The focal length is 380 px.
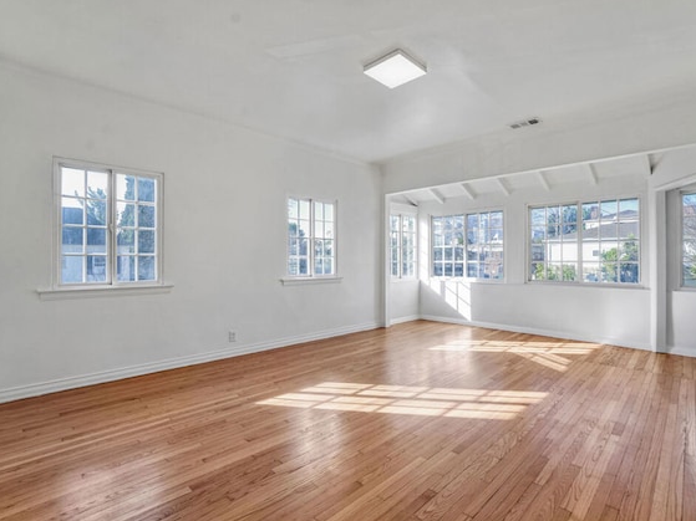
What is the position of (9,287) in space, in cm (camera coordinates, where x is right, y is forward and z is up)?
(-292, 337, -24)

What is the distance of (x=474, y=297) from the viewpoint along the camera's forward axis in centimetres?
677

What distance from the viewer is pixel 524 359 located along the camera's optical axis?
4.46m

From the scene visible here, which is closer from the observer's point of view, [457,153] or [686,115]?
[686,115]

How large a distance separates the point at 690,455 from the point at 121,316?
4785 millimetres

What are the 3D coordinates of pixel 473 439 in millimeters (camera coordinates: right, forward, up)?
(854, 2504, -1214)

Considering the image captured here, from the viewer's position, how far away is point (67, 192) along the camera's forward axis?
12.1ft

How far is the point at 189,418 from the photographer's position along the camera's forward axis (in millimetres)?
2949

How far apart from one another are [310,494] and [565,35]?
11.5 ft

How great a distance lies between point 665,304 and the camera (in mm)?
4714

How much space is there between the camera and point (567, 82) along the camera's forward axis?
3.46 meters

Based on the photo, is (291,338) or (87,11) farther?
(291,338)

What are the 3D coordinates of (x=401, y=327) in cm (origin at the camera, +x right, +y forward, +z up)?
(97, 671, -121)

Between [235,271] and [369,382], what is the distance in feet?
7.30

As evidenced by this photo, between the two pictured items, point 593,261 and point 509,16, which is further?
point 593,261

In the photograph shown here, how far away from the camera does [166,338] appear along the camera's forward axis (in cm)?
424

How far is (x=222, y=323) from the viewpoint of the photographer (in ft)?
15.4

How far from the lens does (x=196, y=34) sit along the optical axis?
9.42 feet

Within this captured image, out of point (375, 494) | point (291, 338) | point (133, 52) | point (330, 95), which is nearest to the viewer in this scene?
point (375, 494)

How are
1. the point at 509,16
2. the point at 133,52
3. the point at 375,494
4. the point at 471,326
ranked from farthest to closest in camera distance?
the point at 471,326
the point at 133,52
the point at 509,16
the point at 375,494

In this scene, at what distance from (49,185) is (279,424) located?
303cm

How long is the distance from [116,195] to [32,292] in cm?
116

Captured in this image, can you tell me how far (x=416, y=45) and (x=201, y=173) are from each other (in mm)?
2838
